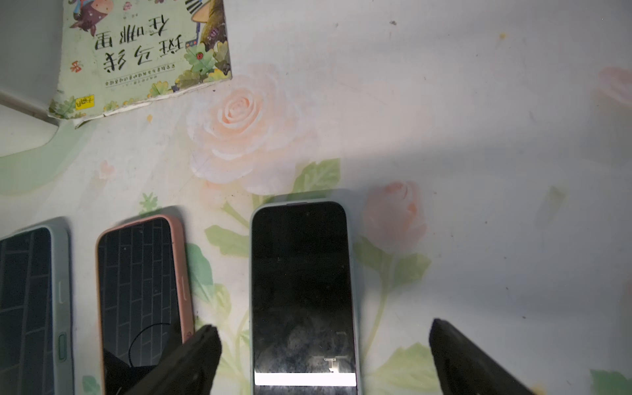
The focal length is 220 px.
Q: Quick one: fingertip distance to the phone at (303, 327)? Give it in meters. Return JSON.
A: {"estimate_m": 0.062}
